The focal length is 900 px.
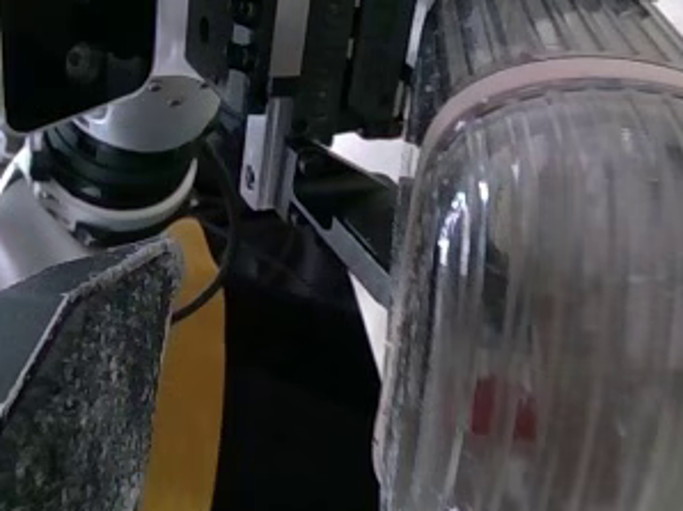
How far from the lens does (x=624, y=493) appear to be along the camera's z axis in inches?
3.22

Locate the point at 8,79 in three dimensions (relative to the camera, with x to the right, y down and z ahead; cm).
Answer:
(-6.0, -3.2, 16.6)

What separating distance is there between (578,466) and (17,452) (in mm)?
48

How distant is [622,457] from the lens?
81mm

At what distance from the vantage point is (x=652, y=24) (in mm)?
111

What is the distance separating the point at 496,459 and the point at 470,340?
0.039 feet

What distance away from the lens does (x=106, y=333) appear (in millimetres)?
83

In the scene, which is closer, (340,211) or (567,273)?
(567,273)

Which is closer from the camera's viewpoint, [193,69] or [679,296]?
[679,296]

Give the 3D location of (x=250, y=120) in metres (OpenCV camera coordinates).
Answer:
(-0.019, -0.028, 0.188)

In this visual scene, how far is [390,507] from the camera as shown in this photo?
9.6 cm

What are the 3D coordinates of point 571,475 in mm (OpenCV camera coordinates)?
(21, 20, 83)

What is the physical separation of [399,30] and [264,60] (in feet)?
0.099

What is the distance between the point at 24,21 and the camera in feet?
0.534

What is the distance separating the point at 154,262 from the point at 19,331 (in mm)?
26

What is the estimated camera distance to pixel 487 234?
82 mm

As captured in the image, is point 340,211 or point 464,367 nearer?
point 464,367

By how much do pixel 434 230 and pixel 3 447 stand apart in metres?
0.042

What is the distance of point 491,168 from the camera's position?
83 mm

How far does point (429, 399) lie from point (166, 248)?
0.035 meters

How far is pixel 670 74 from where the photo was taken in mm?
92
